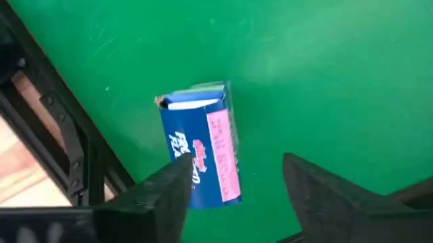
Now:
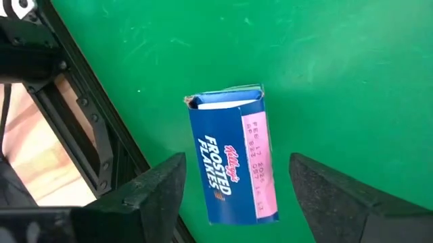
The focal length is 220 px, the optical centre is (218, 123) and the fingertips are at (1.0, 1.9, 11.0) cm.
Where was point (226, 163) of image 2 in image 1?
[194, 155]
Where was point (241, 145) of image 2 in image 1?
[207, 139]
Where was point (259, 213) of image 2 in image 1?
[225, 197]
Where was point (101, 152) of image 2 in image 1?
[70, 152]
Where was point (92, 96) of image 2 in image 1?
[57, 94]
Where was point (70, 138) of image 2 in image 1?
[34, 138]
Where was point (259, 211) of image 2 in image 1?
[224, 195]
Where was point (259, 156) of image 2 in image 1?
[223, 148]
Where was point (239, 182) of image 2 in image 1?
[207, 171]
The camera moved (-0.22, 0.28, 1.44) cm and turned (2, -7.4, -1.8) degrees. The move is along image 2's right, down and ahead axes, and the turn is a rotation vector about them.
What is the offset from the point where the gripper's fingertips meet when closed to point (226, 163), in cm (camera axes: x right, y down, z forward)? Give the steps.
Match in image 1: (194, 155)
Lens distortion: small
Corrected for the turn = (194, 155) rotated by (-2, 7.4, 1.8) degrees = (221, 162)
Shift in x = 221 - 226 = -5 px, too small to triangulate
Depth: about 11.2 cm
Right of the camera = (x - centre x) * depth / focal length = (226 - 218) * 11.2 / 220 = 0.4 cm
Down from the camera = (y - centre y) * depth / focal length = (163 - 123) * 11.2 / 220 = 2.0 cm
Offset = (right, down, depth) - fingertips = (0.4, 2.0, 11.2) - (1.0, 1.9, 11.0) = (-0.6, 0.1, 0.2) cm
Between the fingers? yes
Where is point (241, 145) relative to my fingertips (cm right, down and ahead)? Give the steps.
Match in image 1: (207, 139)
Lens distortion: small
Corrected for the turn = (207, 139) rotated by (-2, 7.4, 1.8) degrees = (235, 147)
Shift in x = 235 - 241 = -6 px, too small to triangulate
Depth: about 10.9 cm
Right of the camera = (x - centre x) * depth / focal length = (241 - 218) * 10.9 / 220 = 1.1 cm
Down from the camera = (y - centre y) * depth / focal length = (145 - 123) * 10.9 / 220 = 1.1 cm
Offset = (right, down, depth) - fingertips = (1.1, 1.1, 10.9) - (1.0, 1.9, 11.0) = (0.1, -0.8, -0.1) cm
Between the fingers? yes
